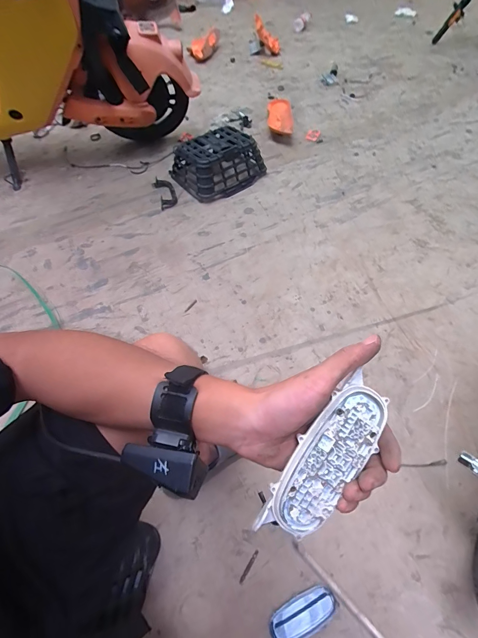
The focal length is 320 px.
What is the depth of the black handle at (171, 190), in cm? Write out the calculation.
Edge pixels: (156, 177), (168, 209)
Real span ≈ 12.3 cm
Apparent span = √((168 - 156)² + (209 - 177)²) = 34 px
Distance = focal length · real span / apparent span = 320 · 12.3 / 34 = 115.8 cm
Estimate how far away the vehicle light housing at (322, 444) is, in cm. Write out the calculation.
Edge pixels: (363, 380), (253, 530)
Real span ≈ 14.7 cm
Apparent span = √((363 - 253)² + (530 - 380)²) = 186 px
Distance = focal length · real span / apparent span = 320 · 14.7 / 186 = 25.3 cm
